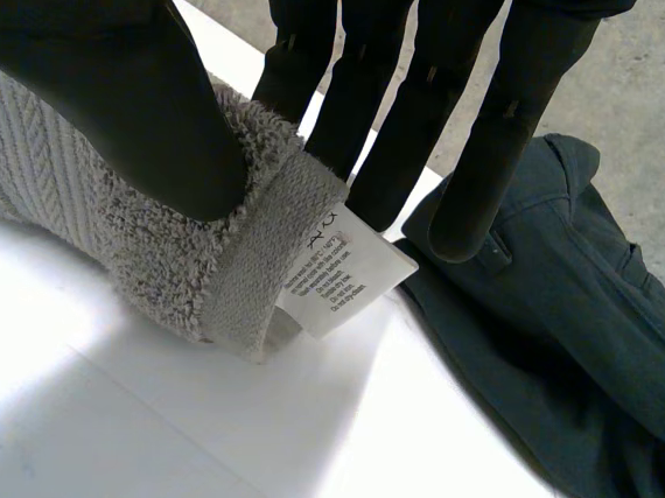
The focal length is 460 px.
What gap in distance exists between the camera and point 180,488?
0.429 ft

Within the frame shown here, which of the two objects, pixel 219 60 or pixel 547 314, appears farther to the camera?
pixel 219 60

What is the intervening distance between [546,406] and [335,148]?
0.169 m

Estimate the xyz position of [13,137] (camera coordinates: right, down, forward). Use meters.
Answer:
(-0.090, -0.031, 0.124)

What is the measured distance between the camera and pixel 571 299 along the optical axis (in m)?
0.207

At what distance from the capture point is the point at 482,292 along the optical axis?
9.63 inches

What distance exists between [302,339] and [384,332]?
0.059 m

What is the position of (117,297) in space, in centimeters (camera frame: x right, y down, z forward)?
(-7.6, 1.7, 15.8)

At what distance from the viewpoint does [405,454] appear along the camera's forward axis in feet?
0.613

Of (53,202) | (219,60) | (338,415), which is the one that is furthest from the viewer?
(219,60)

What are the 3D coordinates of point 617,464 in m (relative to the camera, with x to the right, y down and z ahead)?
(0.132, 0.100, 0.218)

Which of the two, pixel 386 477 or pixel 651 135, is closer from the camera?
pixel 386 477

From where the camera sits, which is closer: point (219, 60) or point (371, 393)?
point (371, 393)

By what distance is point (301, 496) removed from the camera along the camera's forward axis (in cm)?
14.9

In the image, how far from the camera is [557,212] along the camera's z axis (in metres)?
0.220

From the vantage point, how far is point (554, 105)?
0.579 m

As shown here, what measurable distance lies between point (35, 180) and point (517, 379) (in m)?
0.224

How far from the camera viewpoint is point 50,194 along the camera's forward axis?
5.28 inches

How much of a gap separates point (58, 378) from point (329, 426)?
0.097m

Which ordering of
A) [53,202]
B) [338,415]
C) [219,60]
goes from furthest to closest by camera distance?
[219,60] > [338,415] > [53,202]

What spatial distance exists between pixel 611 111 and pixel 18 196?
0.627 m

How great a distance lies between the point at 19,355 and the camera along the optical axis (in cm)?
12.8

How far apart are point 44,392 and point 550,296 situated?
0.200 metres
